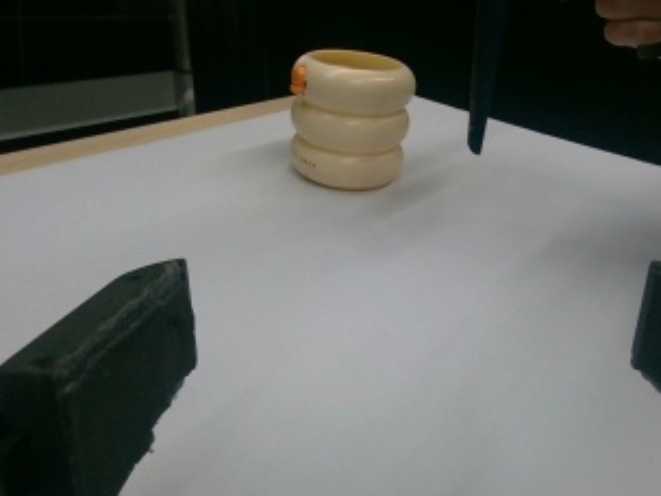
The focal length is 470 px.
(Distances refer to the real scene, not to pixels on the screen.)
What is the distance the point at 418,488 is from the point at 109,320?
0.522ft

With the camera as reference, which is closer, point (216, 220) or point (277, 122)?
point (216, 220)

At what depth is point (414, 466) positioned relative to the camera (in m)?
0.194

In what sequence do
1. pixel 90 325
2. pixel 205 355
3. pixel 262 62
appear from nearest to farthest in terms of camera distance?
pixel 90 325
pixel 205 355
pixel 262 62

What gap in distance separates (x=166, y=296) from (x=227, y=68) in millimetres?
2152

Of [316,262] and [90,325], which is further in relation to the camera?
[316,262]

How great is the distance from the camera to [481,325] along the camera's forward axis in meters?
0.271

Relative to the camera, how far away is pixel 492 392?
229mm

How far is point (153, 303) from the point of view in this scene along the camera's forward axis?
7.8cm

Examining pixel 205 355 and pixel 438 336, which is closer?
pixel 205 355

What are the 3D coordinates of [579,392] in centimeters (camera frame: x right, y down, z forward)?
(12.8, 7.5, 23.2)

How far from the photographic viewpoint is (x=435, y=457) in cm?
19.8

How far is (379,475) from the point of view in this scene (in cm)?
19.0

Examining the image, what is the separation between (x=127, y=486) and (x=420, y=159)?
0.385 metres

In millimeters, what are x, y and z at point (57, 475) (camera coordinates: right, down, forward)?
(-34, 28, 61)

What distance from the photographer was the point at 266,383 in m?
0.228

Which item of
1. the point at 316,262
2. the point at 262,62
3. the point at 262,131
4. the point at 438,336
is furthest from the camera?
the point at 262,62

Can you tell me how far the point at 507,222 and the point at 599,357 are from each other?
0.151 m

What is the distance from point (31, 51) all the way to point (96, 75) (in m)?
0.208

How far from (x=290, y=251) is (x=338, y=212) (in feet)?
0.219

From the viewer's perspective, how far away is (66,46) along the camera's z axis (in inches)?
62.39

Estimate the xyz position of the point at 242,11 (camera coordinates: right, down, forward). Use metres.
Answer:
(-0.354, -0.963, 1.957)

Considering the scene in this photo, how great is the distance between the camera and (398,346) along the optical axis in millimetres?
253
